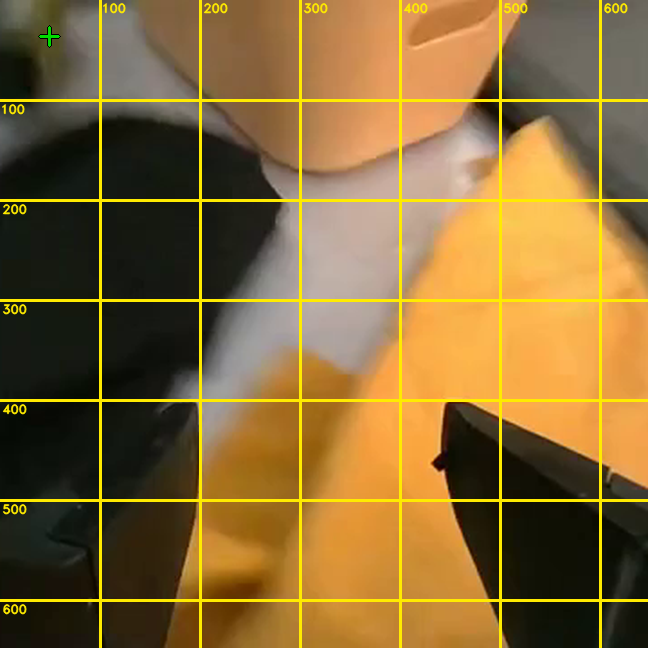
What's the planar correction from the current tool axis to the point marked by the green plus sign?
Pointing the fingers straight at the point marked by the green plus sign calls for a shift of 0.159 m to the left and 0.099 m up.
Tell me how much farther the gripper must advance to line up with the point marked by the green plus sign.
Along the gripper's pointing direction, the point marked by the green plus sign lies ahead of the fingertips by 0.329 m.
